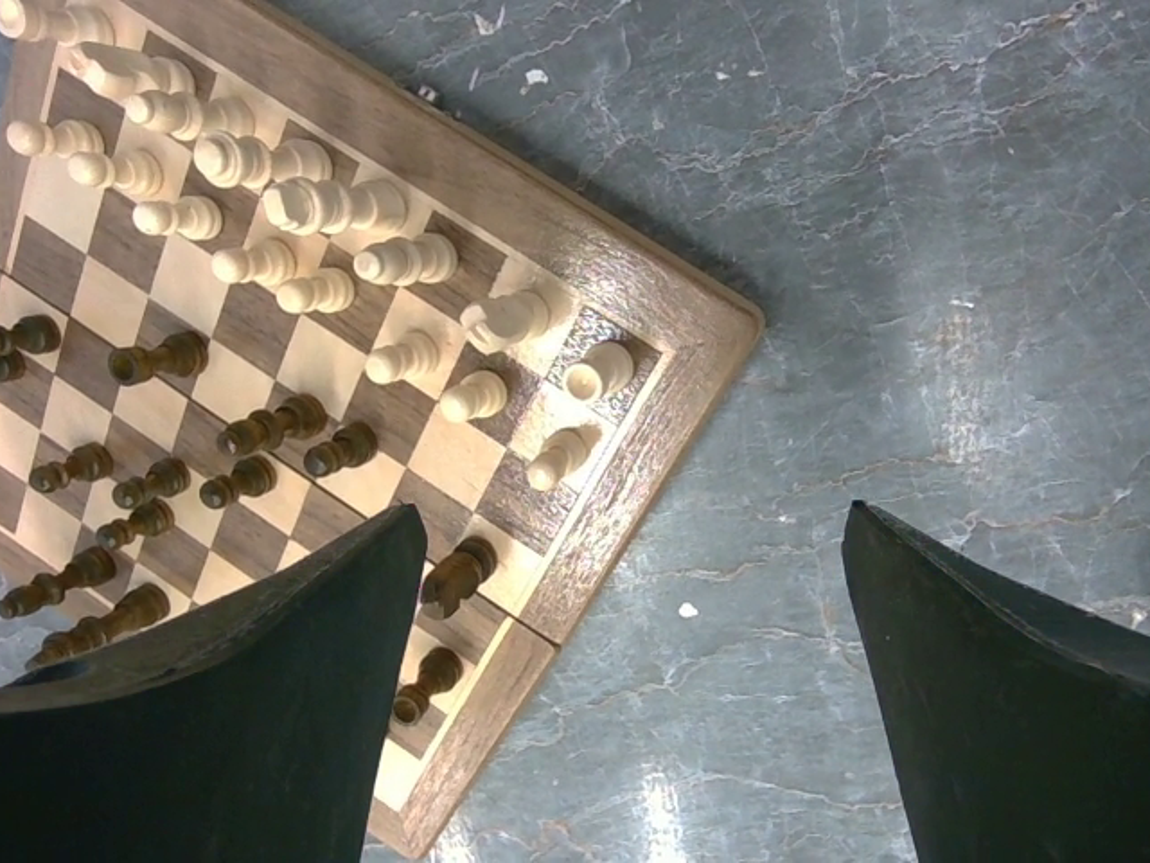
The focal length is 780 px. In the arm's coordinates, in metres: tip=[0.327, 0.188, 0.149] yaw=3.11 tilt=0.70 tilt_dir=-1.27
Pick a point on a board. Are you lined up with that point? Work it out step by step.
Board: at (65, 265)
Spot straight below the gripper: (734, 396)
Offset right in the picture ≈ -0.262 m
Offset up in the picture ≈ 0.047 m
Picture right, in the arm's axes = (cos(yaw), sin(yaw)) = (cos(3.11), sin(3.11)) = (-1.000, 0.032)
Picture up, in the arm's axes = (-sin(yaw), cos(yaw)) = (-0.032, -1.000)
Move = offset right × picture right + offset up × picture up = -0.262 × (-1.000, 0.032) + 0.047 × (-0.032, -1.000) = (0.260, -0.055) m
Goal = tip + move = (0.327, 0.188) + (0.260, -0.055) = (0.587, 0.133) m
Length of the move = √(0.260² + (-0.055)²) = 0.266 m
Lined up (within 0.02 m)? 0.266 ≥ 0.02, so no
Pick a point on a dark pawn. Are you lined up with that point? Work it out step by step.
Dark pawn: at (92, 567)
Spot straight below the gripper: (734, 396)
Offset right in the picture ≈ -0.273 m
Offset up in the picture ≈ -0.082 m
Picture right, in the arm's axes = (cos(yaw), sin(yaw)) = (cos(3.11), sin(3.11)) = (-1.000, 0.032)
Picture up, in the arm's axes = (-sin(yaw), cos(yaw)) = (-0.032, -1.000)
Move = offset right × picture right + offset up × picture up = -0.273 × (-1.000, 0.032) + (-0.082) × (-0.032, -1.000) = (0.276, 0.073) m
Goal = tip + move = (0.327, 0.188) + (0.276, 0.073) = (0.603, 0.261) m
Length of the move = √(0.276² + 0.073²) = 0.285 m
Lined up (within 0.02 m)? 0.285 ≥ 0.02, so no
